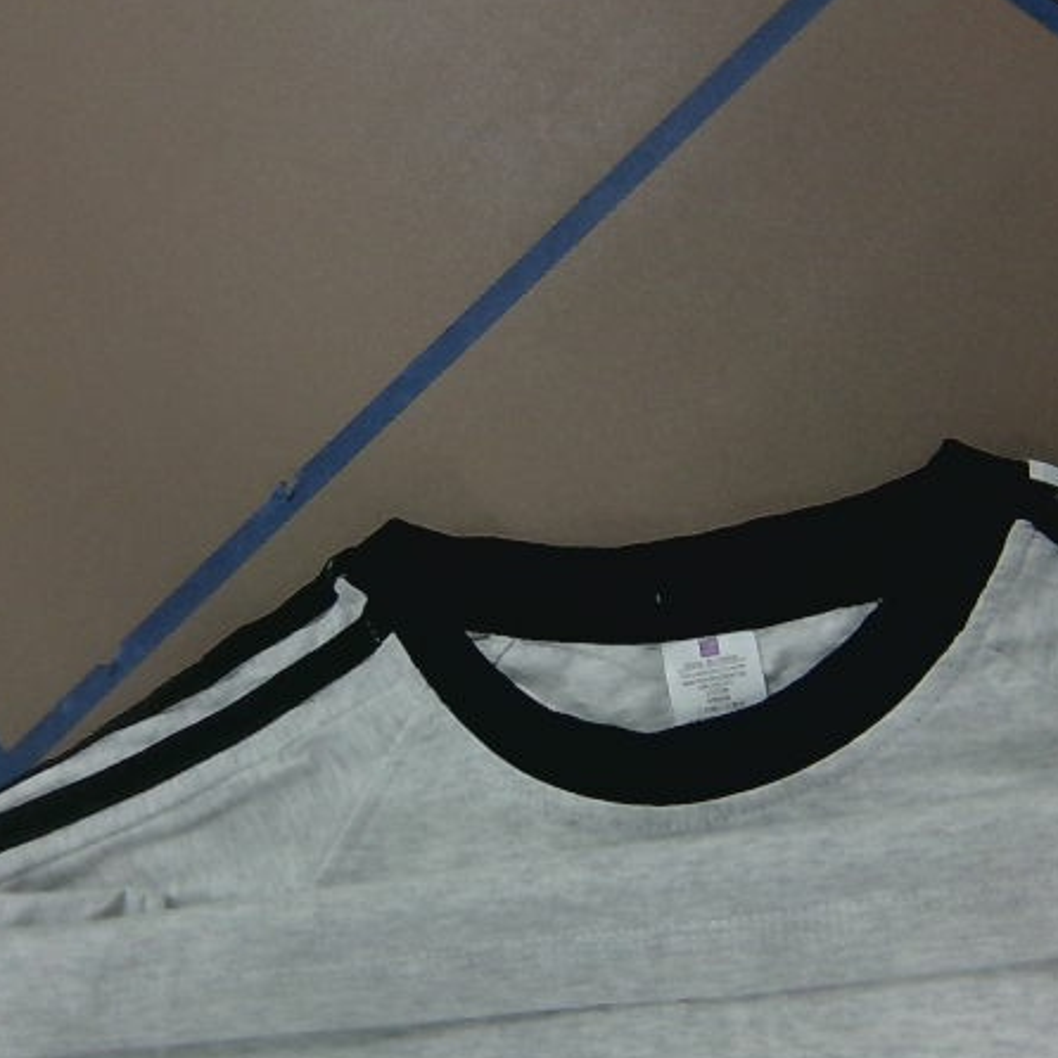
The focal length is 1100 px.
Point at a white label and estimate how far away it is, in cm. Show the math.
Location: (717, 679)
Edges: (667, 684), (760, 666)
Apparent size = √((760 - 667)² + (684 - 666)²) = 95 px
Real size ≈ 2.6 cm
Depth = focal length · real size / apparent size = 1100 · 2.6 / 95 = 30.1 cm
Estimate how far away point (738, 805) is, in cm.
29.3
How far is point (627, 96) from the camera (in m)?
0.344
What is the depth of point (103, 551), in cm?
36.0
